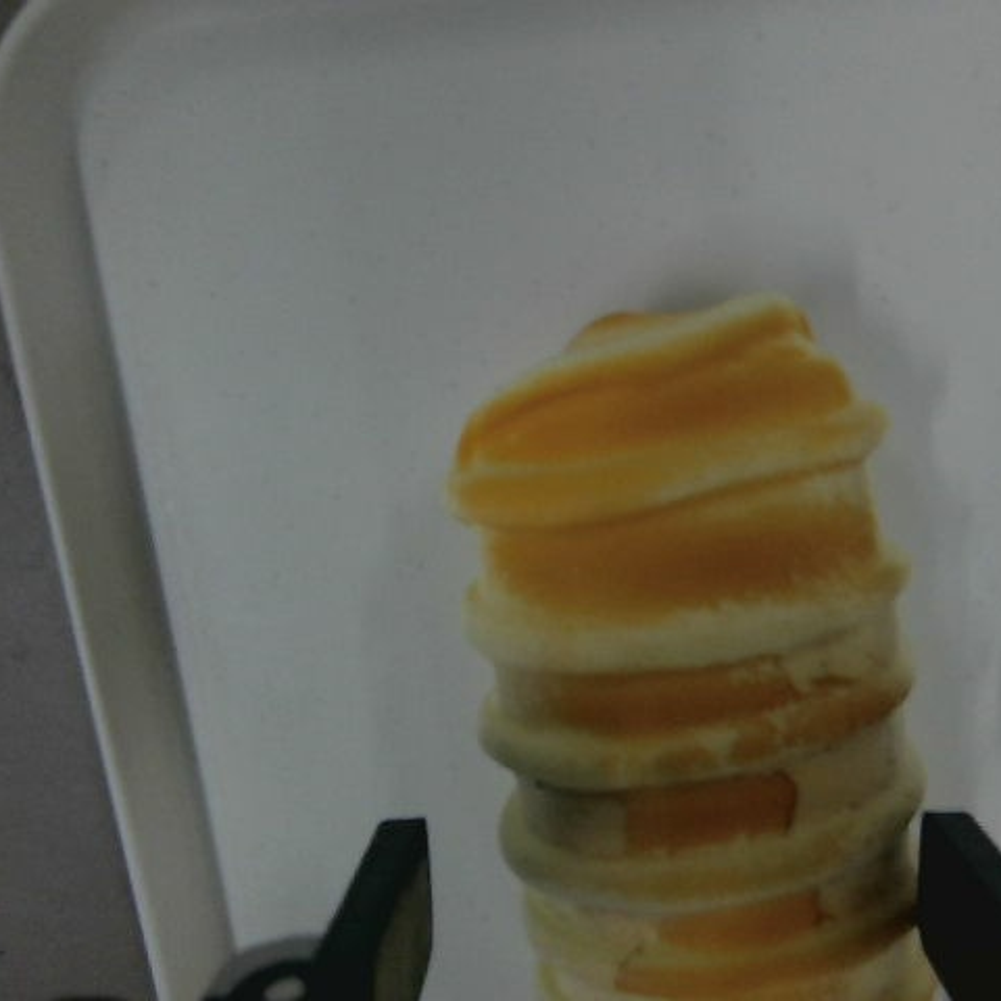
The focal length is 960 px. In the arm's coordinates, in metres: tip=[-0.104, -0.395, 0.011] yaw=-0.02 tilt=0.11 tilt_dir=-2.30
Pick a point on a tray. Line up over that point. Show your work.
Tray: at (286, 228)
Where the gripper would land: (672, 856)
Gap right in the image ≈ -0.063 m
Gap up in the image ≈ 0.103 m
Image right, in the arm's axes = (cos(yaw), sin(yaw)) = (cos(-0.02), sin(-0.02)) = (1.000, -0.020)
Image up, in the arm's axes = (-sin(yaw), cos(yaw)) = (0.020, 1.000)
Move = gap right · image right + gap up · image up = -0.063 · (1.000, -0.020) + 0.103 · (0.020, 1.000) = (-0.061, 0.104) m
Goal = tip + move = (-0.104, -0.395) + (-0.061, 0.104) = (-0.165, -0.291) m
Length of the move = √((-0.061)² + 0.104²) = 0.121 m
Already lined up (within 0.02 m)? 0.121 ≥ 0.02, so no
